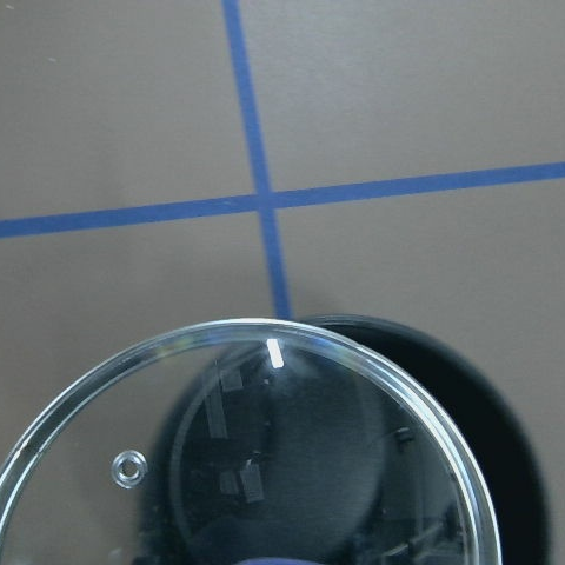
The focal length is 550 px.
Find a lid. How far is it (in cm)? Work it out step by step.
Position in the image: (228, 441)
Opposite edges: (19, 441), (463, 441)
Span in pixels = 463 − 19 = 444 px
Real span ≈ 17.3 cm
Distance from the camera = focal length × real span ÷ span in pixels = 550 × 17.3 ÷ 444 = 21.4 cm
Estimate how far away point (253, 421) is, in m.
0.23
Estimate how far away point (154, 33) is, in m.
0.33
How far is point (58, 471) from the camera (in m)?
0.27
